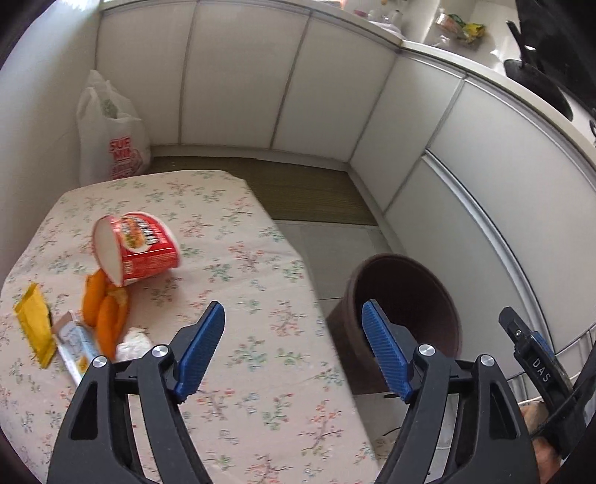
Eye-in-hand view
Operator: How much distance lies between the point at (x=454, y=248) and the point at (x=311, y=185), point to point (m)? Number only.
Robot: 0.656
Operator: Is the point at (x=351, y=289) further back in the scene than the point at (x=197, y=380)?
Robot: Yes.
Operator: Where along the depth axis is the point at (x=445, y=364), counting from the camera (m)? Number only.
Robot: 0.061
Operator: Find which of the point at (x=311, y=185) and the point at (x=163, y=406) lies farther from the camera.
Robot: point at (x=311, y=185)
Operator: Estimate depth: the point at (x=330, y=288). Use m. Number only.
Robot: 0.679
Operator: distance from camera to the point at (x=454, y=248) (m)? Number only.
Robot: 0.543
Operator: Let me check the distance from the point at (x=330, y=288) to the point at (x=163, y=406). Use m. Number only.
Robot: 0.655
